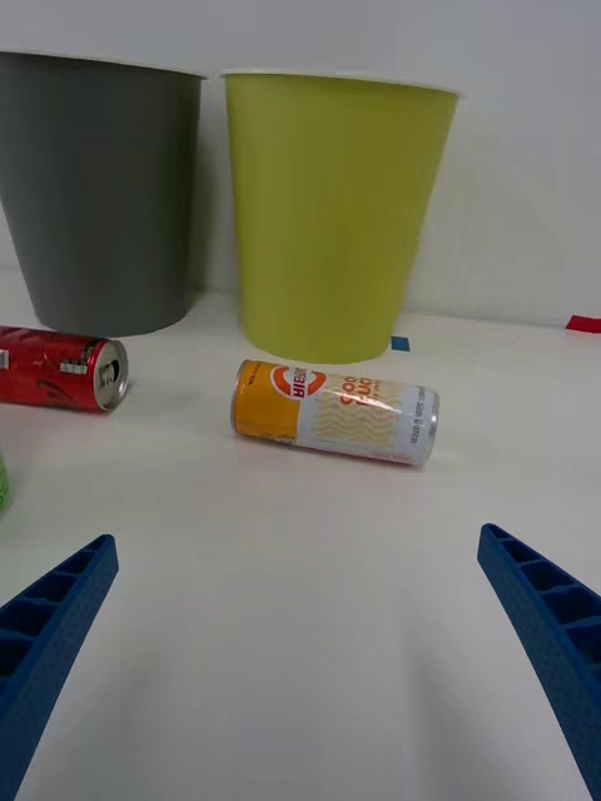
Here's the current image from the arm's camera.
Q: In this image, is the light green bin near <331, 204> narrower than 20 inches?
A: Yes.
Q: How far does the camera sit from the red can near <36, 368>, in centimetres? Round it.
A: 34 centimetres.
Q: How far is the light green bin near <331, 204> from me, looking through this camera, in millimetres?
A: 385 millimetres.
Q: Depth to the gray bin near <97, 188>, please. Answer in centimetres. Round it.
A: 40 centimetres.
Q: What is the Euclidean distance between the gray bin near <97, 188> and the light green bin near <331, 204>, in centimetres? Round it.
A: 19 centimetres.
